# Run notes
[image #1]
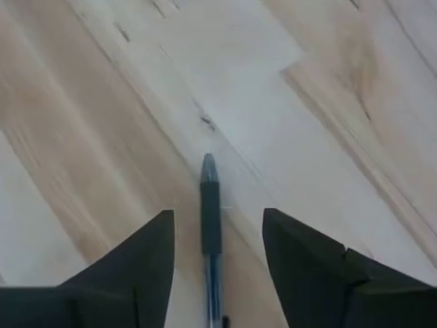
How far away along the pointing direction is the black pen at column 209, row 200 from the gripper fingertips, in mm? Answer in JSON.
{"result_mm": 58}
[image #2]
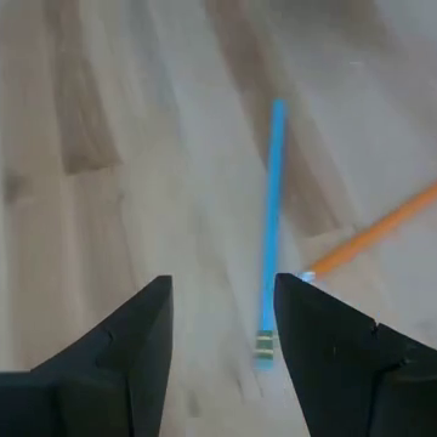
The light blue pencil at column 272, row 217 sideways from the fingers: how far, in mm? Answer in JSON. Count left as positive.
{"left_mm": -41}
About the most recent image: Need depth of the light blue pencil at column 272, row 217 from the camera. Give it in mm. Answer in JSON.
{"result_mm": 240}
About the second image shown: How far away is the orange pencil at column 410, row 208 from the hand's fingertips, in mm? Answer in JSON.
{"result_mm": 178}
